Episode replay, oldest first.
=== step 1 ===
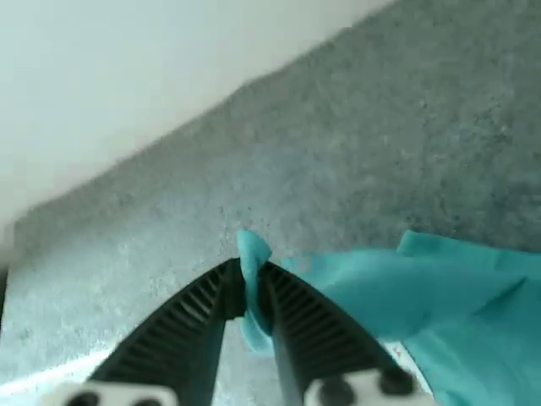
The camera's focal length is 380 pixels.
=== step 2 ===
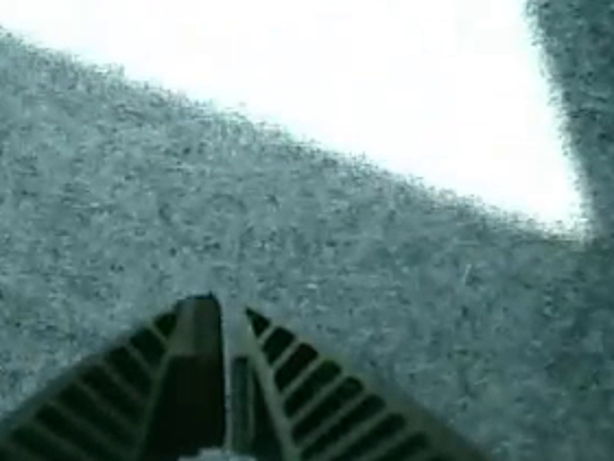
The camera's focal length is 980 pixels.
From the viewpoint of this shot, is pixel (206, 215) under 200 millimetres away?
nope
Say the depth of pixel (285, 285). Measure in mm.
~251 millimetres
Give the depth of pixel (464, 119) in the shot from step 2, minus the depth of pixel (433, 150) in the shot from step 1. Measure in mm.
-42 millimetres
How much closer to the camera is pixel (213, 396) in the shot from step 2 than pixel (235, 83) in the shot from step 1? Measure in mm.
265 millimetres
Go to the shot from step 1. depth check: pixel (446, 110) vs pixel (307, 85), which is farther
pixel (307, 85)
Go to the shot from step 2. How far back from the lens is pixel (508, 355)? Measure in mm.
~249 millimetres
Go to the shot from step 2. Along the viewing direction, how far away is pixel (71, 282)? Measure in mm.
~258 millimetres
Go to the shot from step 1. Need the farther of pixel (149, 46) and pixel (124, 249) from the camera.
pixel (124, 249)
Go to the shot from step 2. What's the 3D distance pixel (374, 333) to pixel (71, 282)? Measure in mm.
~80 millimetres
